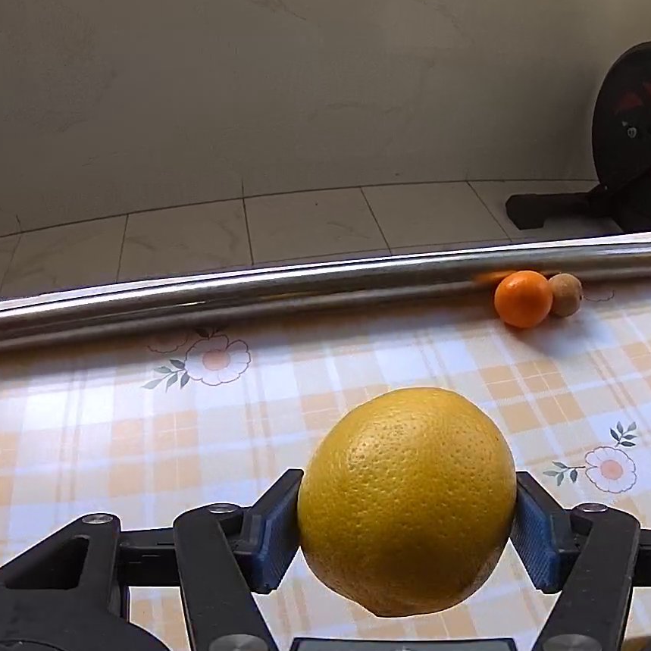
The answer for where the big yellow citrus @ (406, 502) is vertically in the image relative to the tangerine @ (524, 298) is down.
compared to the tangerine @ (524, 298), the big yellow citrus @ (406, 502) is more to the left in this shot.
In this shot, the vertical image direction of the pole @ (264, 294) with respect to the big yellow citrus @ (406, 502) is up.
Relative to the tangerine @ (524, 298), the pole @ (264, 294) is on the left in the image.
the depth move for the big yellow citrus @ (406, 502) to reach the tangerine @ (524, 298), relative to the camera, is farther
the depth move for the big yellow citrus @ (406, 502) to reach the pole @ (264, 294), relative to the camera, is farther
